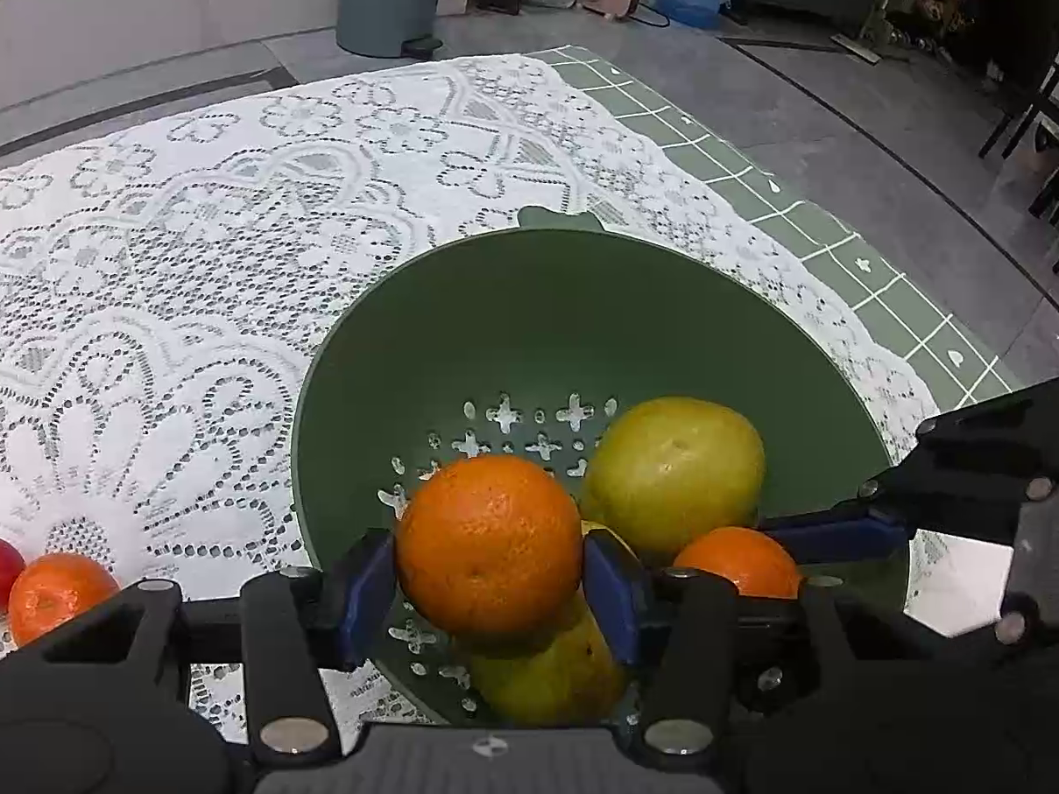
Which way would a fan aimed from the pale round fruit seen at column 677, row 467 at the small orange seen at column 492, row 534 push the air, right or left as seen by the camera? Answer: left
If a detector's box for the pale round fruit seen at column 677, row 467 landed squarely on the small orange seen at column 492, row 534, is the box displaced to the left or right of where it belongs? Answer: left
